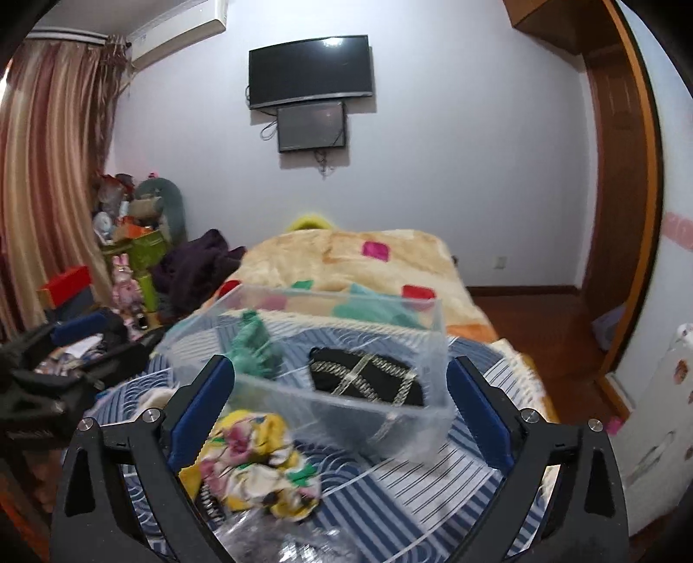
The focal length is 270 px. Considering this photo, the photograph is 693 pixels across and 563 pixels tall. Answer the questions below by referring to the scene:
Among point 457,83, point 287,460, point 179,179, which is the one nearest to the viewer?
point 287,460

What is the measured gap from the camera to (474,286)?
5.492 feet

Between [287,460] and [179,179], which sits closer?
[287,460]

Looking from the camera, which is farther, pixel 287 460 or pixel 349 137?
pixel 349 137

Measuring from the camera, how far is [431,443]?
6.31 inches

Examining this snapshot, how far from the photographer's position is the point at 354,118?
1.307 metres

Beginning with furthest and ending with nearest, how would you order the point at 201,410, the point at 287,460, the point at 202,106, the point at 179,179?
the point at 179,179
the point at 202,106
the point at 287,460
the point at 201,410

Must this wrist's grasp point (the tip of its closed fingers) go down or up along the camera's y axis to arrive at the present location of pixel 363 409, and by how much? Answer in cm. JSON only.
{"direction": "down", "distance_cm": 4.1}

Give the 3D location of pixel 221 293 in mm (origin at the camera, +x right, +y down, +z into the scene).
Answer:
(-335, 17, 721)

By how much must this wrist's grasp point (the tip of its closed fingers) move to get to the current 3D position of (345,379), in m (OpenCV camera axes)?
(0.004, 0.039, 0.084)

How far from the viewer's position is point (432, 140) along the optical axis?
131.6 centimetres

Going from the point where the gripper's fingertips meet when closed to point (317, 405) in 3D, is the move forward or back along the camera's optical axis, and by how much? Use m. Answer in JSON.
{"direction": "forward", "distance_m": 0.041}

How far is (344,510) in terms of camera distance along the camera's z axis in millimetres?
143

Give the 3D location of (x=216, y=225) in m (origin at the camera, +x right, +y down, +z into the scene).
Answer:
(-0.820, -0.420, 1.635)

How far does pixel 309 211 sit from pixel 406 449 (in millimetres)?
1527

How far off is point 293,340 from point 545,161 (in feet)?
6.330

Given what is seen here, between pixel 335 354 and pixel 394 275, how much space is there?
47.5 centimetres

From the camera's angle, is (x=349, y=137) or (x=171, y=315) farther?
(x=349, y=137)

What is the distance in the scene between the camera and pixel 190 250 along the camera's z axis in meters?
0.820

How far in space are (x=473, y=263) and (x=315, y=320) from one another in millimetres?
1542

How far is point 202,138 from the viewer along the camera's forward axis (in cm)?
138.4

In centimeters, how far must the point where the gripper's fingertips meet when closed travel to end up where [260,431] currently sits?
9.1

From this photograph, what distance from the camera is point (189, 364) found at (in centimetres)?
19.4

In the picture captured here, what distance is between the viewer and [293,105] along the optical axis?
124.6 centimetres

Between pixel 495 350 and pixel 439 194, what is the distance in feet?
4.496

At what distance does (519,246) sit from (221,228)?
6.642ft

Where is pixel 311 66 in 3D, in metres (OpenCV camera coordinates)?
(-0.155, -1.255, 1.126)
